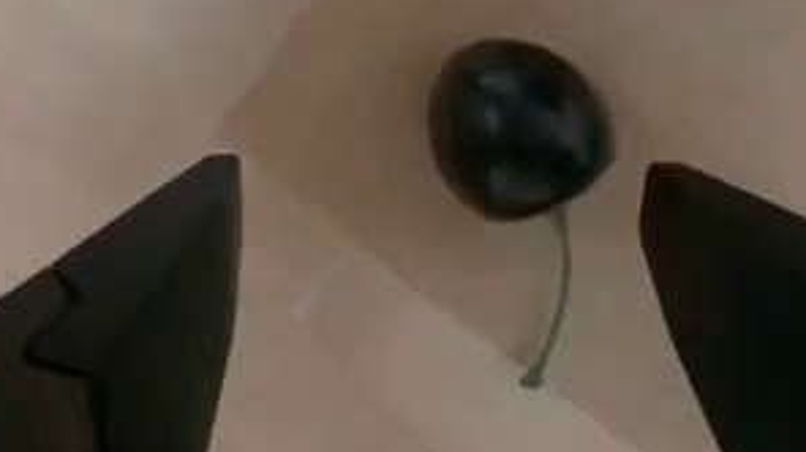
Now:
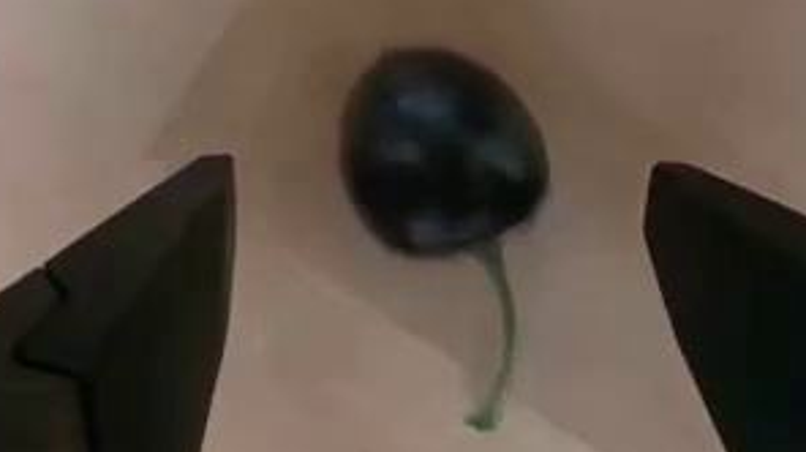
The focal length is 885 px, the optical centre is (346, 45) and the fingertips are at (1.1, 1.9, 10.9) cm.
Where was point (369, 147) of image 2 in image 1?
[457, 118]
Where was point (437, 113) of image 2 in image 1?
[511, 93]
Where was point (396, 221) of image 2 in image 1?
[480, 186]
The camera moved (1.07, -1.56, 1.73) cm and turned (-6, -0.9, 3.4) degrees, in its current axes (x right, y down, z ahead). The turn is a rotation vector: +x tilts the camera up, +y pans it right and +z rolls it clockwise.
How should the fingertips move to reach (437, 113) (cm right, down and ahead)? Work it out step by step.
Match in image 1: (511, 93)
Lens distortion: small
Corrected for the turn = (511, 93) rotated by (6, 0.9, -3.4) degrees = (525, -10)
Parallax in y = -10 - 113 = -123 px
Pixels from centre = -10 - 45 = -55 px
Depth = (focal length * move down - pixels from centre * move ahead) / parallax = (885 * (-1.56) - (-55) * 1.73) / (-123) = (-1380.6 - (-95.15)) / (-123) = -1285.45 / (-123) = 10.5 cm
Right of the camera = (x - centre x) * depth / focal length = (437 - 346) * 10.5 / 885 = 1.1 cm
Down from the camera = (y - centre y) * depth / focal length = (113 - 45) * 10.5 / 885 = 0.8 cm
From the fingertips = (right, down, depth) - fingertips = (1.1, 0.8, 10.5) - (1.1, 1.9, 10.9) = (0.0, -1.1, -0.4) cm
Between the fingers? maybe
